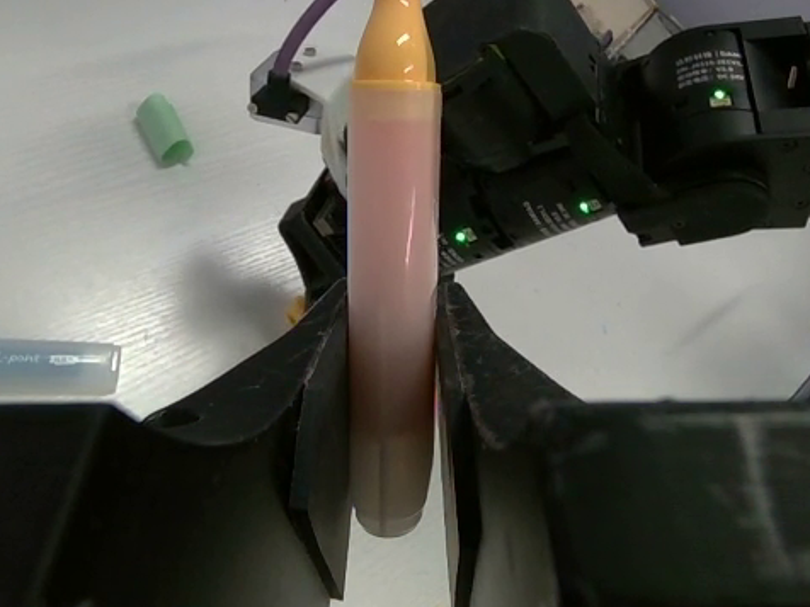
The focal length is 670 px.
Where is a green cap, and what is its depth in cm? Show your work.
Pixel: (157, 118)
Edge pixels: (146, 99), (180, 162)
Size in the image = √((180 - 146)² + (162 - 99)²) = 72 px
Actual size ≈ 4.5 cm
Distance from the camera = focal length × actual size / size in the image = 670 × 4.5 / 72 = 41.9 cm
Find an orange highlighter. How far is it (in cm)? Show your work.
Pixel: (395, 96)
Edge pixels: (349, 232), (436, 232)
Size in the image = 436 - 349 = 87 px
Actual size ≈ 1.4 cm
Distance from the camera = focal length × actual size / size in the image = 670 × 1.4 / 87 = 10.8 cm
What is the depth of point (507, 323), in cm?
48.3
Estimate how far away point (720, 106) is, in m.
0.238
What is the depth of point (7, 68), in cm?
41.1
